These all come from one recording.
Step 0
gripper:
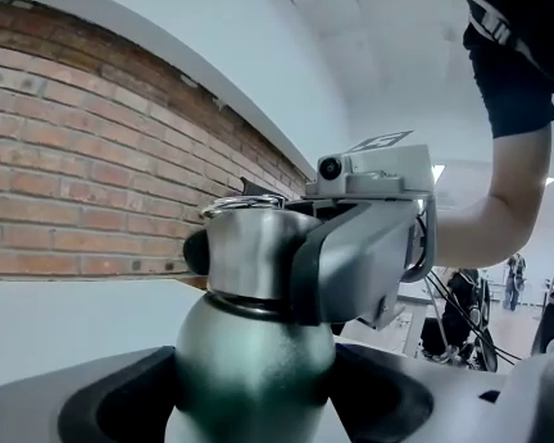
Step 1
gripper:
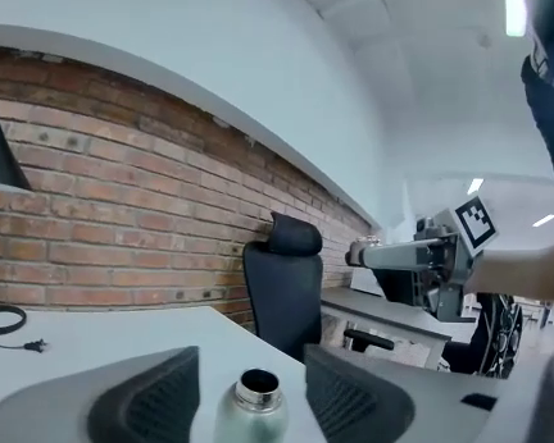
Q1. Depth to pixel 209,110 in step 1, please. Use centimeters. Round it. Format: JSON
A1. {"result_cm": 61}

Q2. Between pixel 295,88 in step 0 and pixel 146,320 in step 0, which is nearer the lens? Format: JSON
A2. {"result": "pixel 146,320 in step 0"}

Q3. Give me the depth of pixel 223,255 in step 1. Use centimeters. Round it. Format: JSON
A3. {"result_cm": 72}

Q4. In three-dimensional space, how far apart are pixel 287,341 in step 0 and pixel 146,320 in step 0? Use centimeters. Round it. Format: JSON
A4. {"result_cm": 29}

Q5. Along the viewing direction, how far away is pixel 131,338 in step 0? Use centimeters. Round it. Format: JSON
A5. {"result_cm": 18}

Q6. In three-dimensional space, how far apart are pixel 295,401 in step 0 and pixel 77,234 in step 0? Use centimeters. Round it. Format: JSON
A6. {"result_cm": 55}

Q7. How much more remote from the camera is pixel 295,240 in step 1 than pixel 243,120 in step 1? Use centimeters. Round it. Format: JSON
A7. {"result_cm": 18}

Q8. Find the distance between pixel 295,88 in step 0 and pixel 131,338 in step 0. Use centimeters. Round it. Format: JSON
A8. {"result_cm": 132}

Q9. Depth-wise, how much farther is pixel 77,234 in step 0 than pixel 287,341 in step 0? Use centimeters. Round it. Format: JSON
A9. {"result_cm": 25}

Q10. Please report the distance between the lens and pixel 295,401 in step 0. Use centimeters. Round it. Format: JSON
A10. {"result_cm": 6}

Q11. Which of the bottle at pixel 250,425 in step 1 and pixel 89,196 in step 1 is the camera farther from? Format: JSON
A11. {"result": "pixel 89,196 in step 1"}

